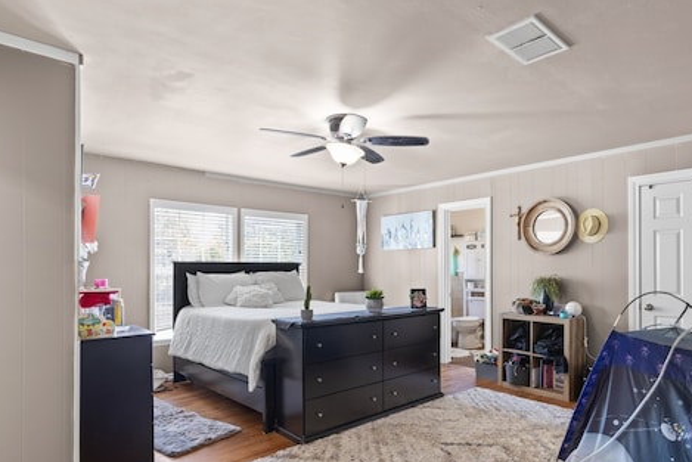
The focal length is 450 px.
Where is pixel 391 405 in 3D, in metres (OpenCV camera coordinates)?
(0.39, 1.46, 3.65)

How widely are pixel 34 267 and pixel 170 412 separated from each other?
1.88m

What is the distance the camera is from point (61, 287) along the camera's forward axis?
2.61 metres

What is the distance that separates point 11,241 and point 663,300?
15.4 ft

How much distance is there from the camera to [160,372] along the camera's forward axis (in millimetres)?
4975

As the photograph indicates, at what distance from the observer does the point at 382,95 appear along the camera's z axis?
9.87 ft

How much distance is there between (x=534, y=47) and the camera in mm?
2277

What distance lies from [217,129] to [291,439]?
8.28 ft

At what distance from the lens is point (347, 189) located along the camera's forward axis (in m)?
6.69

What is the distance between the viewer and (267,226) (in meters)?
6.16

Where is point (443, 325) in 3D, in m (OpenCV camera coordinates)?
(1.32, 1.27, 5.86)

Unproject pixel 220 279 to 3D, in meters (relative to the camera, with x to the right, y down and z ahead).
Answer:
(-1.37, 0.56, 5.15)

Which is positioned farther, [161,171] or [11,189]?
[161,171]

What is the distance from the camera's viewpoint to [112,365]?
2.79m

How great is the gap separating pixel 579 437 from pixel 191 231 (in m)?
4.67

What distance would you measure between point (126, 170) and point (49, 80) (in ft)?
8.57

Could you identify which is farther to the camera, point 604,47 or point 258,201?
point 258,201

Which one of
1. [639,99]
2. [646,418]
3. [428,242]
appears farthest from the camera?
[428,242]

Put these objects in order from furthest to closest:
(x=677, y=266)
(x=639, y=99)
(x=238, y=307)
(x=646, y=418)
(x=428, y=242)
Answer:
(x=428, y=242) > (x=238, y=307) > (x=677, y=266) > (x=639, y=99) > (x=646, y=418)

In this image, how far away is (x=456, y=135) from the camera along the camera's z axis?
3.85 metres

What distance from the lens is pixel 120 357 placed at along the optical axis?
9.26 ft

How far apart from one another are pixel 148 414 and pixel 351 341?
55.5 inches
